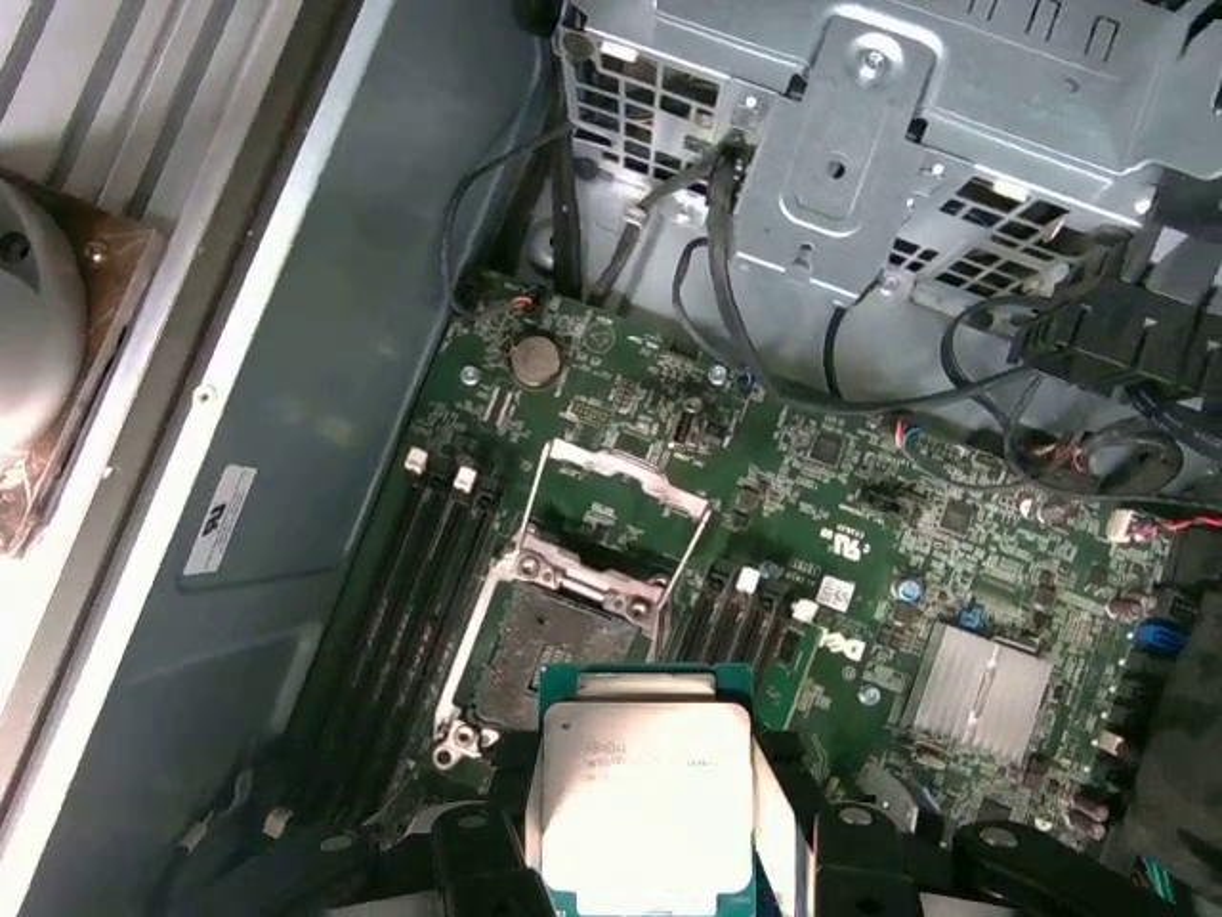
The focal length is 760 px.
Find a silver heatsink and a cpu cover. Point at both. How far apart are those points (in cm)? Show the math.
Silver heatsink: pixel (984, 688), depth ~ 29.0 cm
Cpu cover: pixel (619, 507), depth ~ 30.6 cm
Difference across the image ~ 15.6 cm
Depth difference = 30.6 - 29.0 = 1.6 cm
Straight-line distance = sqrt(difference across the image**2 + depth difference**2) = sqrt(15.6**2 + 1.6**2) = 15.7 cm
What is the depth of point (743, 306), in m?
0.325
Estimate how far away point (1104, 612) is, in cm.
29.9
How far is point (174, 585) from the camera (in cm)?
18.9
